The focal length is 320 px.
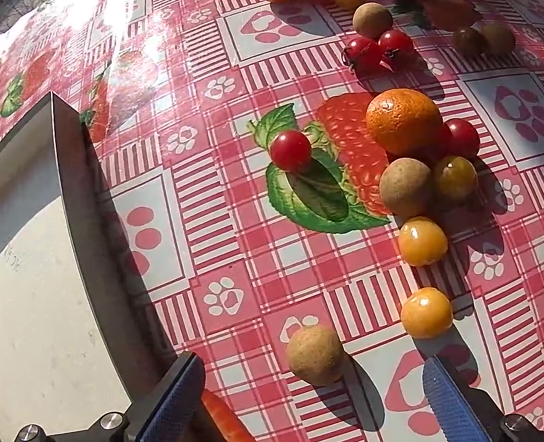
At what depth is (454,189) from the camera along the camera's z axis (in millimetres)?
127

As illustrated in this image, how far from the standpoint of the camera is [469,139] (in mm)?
130

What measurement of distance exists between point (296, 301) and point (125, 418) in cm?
9.1

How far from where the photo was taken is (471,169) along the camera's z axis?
4.94 inches

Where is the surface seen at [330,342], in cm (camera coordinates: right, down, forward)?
(2.2, 4.7, 11.7)

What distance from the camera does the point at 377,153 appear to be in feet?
0.514

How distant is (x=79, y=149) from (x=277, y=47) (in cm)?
14.2

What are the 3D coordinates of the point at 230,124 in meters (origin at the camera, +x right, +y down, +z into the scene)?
(-0.024, -0.055, 0.175)

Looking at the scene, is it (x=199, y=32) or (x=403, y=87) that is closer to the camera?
(x=403, y=87)

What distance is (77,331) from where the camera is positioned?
6.02 inches

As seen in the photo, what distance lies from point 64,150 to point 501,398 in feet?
0.885

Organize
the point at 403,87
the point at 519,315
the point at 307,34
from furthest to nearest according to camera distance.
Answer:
the point at 307,34, the point at 403,87, the point at 519,315

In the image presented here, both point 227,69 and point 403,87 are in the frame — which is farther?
point 227,69

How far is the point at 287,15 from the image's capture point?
0.200 meters

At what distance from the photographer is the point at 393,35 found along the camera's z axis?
15.8 cm

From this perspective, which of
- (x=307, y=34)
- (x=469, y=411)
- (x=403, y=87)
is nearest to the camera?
(x=469, y=411)

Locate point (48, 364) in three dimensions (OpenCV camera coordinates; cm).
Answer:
(-14.4, 8.0, 15.1)

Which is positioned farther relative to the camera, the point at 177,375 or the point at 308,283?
the point at 308,283

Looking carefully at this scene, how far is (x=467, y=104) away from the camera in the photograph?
0.157 metres

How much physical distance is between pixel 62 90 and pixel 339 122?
0.243 meters

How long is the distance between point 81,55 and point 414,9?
28.6 cm

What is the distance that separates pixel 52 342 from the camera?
0.154 metres

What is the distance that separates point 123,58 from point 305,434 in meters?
0.283
